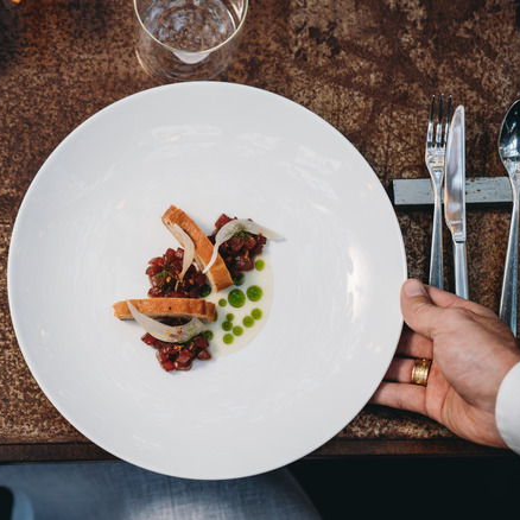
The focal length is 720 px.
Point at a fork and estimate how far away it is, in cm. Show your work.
Pixel: (437, 179)
Endpoints: (435, 286), (442, 94)
Size in pixels = sqrt((442 - 435)^2 + (286 - 94)^2) = 192 px
Physical size ≈ 15.6 cm
Distance from the camera = focal length * physical size / size in pixels = 720 * 15.6 / 192 = 58.5 cm
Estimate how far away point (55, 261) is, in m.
0.553
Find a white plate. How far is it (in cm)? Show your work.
Pixel: (121, 236)
Endpoints: (50, 158), (363, 400)
Size in pixels = sqrt((363 - 50)^2 + (400 - 158)^2) = 396 px
Physical size ≈ 30.6 cm
Distance from the camera = focal length * physical size / size in pixels = 720 * 30.6 / 396 = 55.6 cm
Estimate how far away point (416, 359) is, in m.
0.584
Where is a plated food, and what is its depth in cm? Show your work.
Pixel: (197, 283)
Endpoints: (156, 356), (247, 220)
Size in pixels = sqrt((247 - 156)^2 + (356 - 220)^2) = 164 px
Physical size ≈ 12.6 cm
Distance from the camera = focal length * physical size / size in pixels = 720 * 12.6 / 164 = 55.3 cm
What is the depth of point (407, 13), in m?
0.615
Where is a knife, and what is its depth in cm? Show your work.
Pixel: (457, 197)
Endpoints: (455, 109), (462, 297)
Size in pixels = sqrt((462 - 455)^2 + (297 - 109)^2) = 188 px
Physical size ≈ 15.0 cm
Distance from the camera = focal length * physical size / size in pixels = 720 * 15.0 / 188 = 57.4 cm
